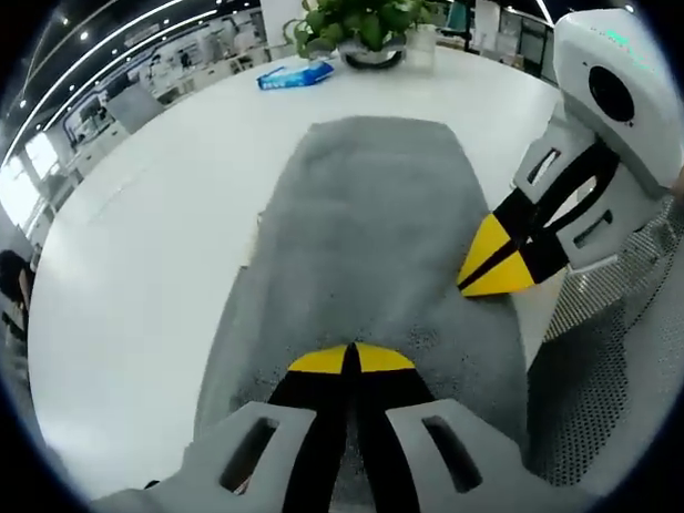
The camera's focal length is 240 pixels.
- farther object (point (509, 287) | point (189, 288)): Point (189, 288)
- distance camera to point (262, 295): 141 millimetres
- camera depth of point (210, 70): 1637 millimetres
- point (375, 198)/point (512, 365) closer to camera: Point (512, 365)
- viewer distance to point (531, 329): 115 millimetres
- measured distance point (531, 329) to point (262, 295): 182 millimetres
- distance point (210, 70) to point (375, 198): 2851 millimetres
